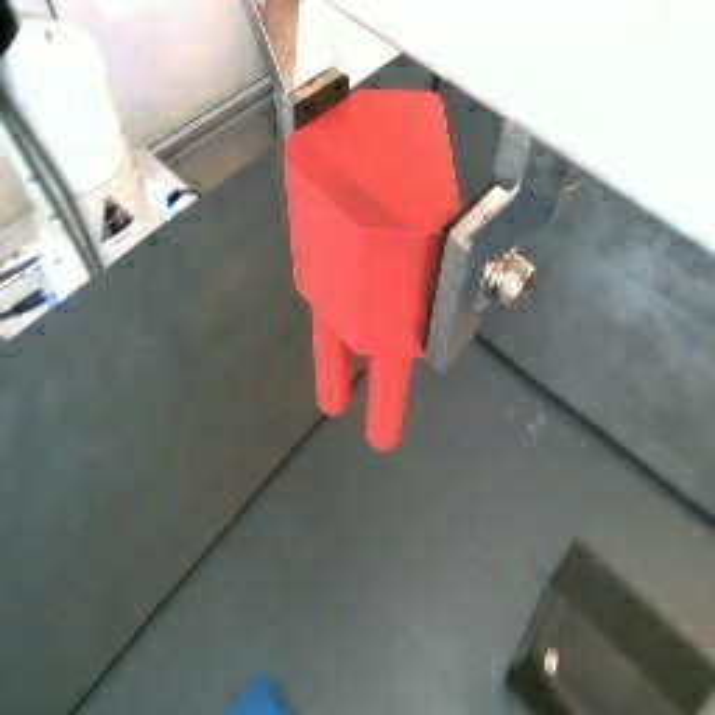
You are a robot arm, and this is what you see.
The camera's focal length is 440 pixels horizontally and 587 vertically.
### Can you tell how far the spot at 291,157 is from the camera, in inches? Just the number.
5.2

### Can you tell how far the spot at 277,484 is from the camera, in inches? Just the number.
17.6

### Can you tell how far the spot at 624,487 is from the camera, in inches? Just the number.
17.3

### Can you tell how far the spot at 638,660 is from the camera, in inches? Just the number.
14.0

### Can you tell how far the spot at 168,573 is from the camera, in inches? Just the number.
15.4

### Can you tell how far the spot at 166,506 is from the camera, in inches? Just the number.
15.3

